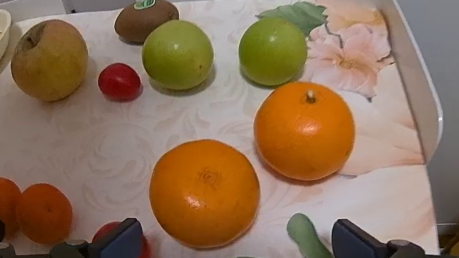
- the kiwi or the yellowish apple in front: the yellowish apple
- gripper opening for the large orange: 2.3 inches
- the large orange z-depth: 6.4 inches
